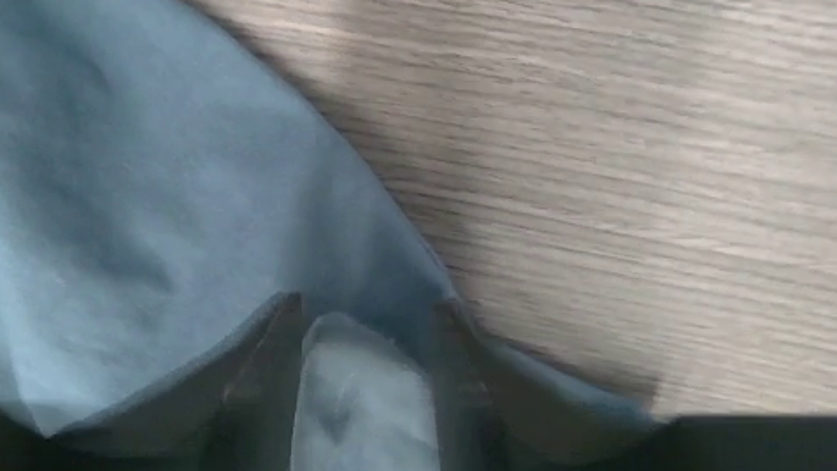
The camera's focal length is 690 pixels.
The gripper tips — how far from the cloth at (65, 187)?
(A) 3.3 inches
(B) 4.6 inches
A
